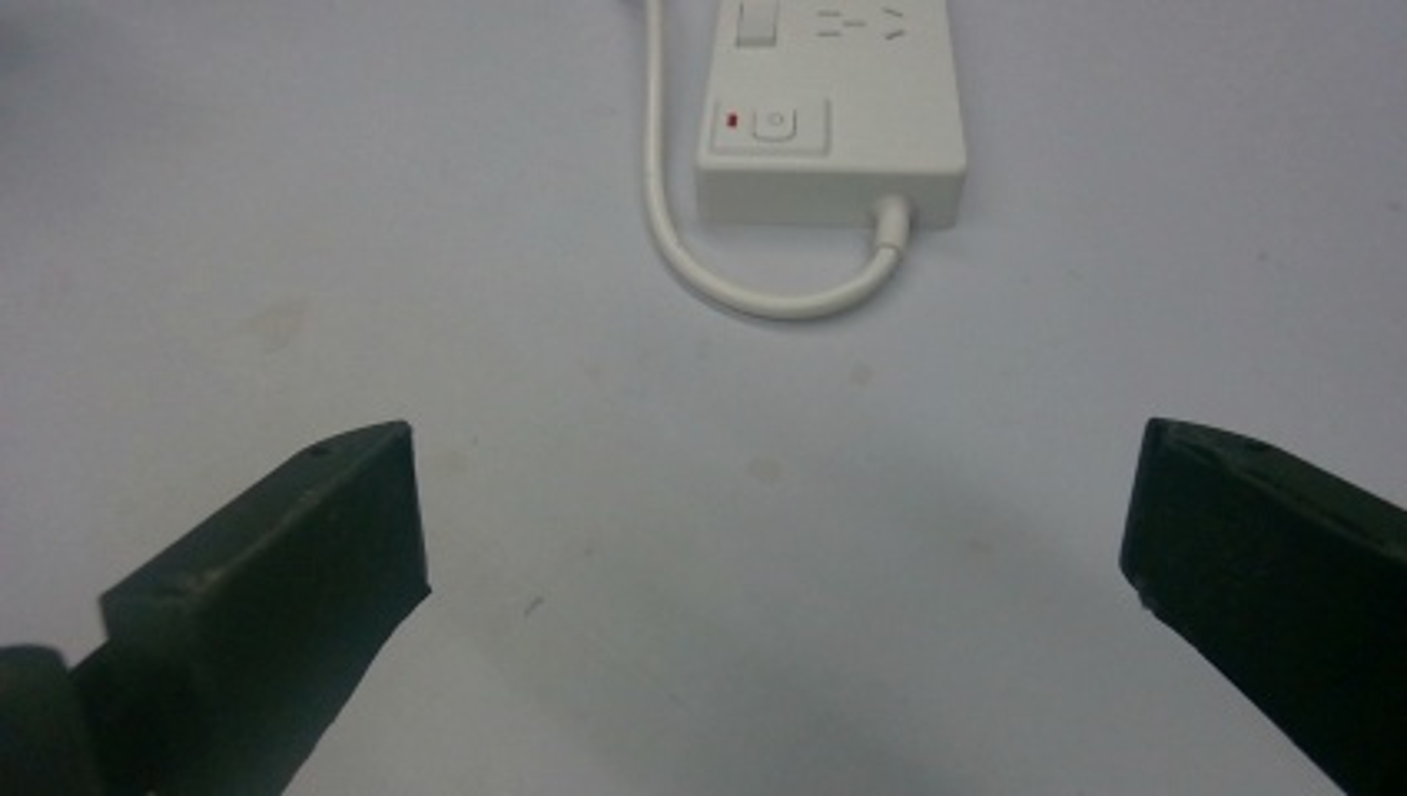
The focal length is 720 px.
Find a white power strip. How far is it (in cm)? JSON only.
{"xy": [834, 121], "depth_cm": 23.5}
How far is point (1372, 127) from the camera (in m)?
0.25
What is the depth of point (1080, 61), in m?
0.28
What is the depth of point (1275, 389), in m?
0.20
